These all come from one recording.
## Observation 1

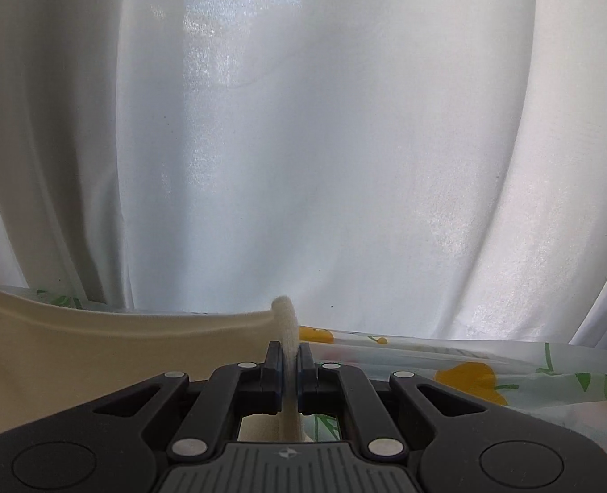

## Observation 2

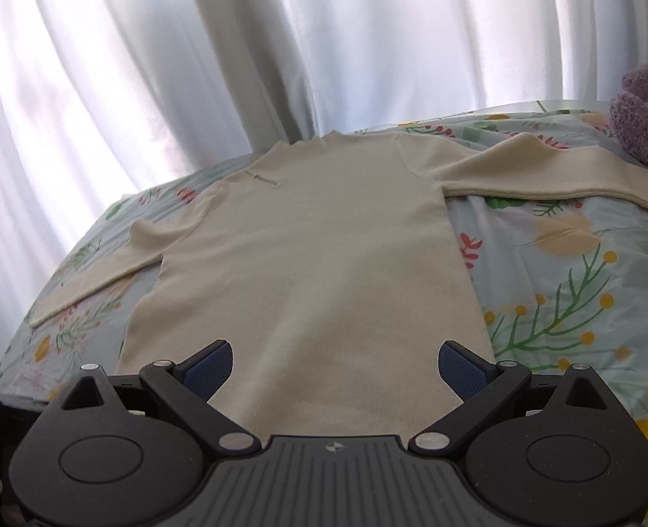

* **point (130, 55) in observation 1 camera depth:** 20.2cm
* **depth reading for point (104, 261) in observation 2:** 55.7cm
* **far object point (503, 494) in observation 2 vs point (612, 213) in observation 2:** point (612, 213) in observation 2
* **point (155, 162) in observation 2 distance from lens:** 74.8cm
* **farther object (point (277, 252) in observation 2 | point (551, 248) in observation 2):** point (277, 252) in observation 2
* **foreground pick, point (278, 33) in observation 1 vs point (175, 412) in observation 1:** point (175, 412) in observation 1
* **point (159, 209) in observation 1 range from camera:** 27.2cm
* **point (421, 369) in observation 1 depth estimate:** 27.4cm
